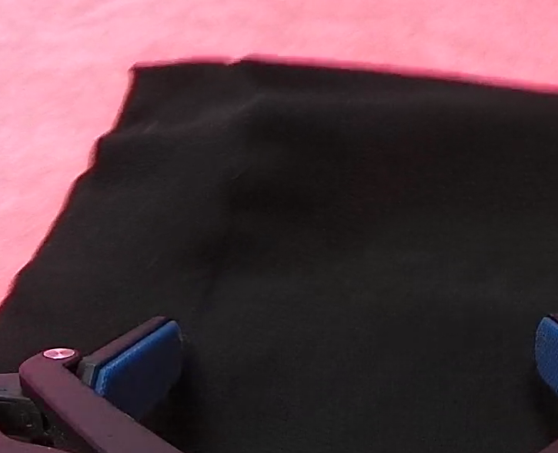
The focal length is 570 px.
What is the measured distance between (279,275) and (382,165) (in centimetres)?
6.6

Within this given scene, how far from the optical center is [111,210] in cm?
20.6

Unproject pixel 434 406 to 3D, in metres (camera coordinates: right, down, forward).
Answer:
(0.045, 0.054, 0.160)

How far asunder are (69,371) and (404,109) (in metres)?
0.19

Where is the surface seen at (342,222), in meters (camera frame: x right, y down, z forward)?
(0.023, -0.001, 0.211)

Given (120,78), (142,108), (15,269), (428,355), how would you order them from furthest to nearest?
(120,78)
(142,108)
(15,269)
(428,355)

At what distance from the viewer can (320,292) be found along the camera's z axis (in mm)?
189

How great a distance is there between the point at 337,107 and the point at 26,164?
0.14 meters

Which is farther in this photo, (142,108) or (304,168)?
(142,108)

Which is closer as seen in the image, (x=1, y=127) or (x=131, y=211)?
(x=131, y=211)

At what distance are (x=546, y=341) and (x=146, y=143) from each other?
6.49 inches

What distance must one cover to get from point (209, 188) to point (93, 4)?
0.710 ft

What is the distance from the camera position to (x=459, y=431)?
0.15m

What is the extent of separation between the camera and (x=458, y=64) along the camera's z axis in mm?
311

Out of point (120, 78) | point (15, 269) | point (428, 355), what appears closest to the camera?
point (428, 355)

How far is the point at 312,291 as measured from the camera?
0.19m

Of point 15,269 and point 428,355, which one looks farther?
point 15,269

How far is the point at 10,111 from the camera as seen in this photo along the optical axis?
0.28m

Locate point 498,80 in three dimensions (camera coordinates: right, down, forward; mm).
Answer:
(124, -83, 303)

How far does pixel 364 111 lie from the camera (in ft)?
0.78

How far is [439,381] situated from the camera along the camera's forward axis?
16.5 centimetres

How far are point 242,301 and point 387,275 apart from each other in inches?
1.97

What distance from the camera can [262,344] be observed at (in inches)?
6.93
